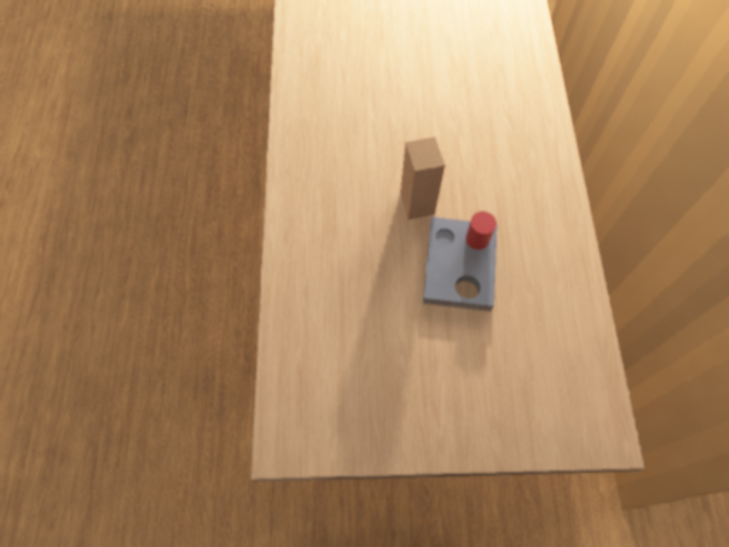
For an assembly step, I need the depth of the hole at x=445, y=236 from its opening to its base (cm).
0.7 centimeters.
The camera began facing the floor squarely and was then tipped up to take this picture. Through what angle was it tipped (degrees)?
25°.
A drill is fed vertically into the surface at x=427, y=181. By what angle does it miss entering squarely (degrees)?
90°.
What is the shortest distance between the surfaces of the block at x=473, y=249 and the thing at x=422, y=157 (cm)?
1.6 centimeters.
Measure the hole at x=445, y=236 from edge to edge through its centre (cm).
3.4 centimeters.
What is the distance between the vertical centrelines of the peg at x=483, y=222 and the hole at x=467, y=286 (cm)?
9.4 centimeters.
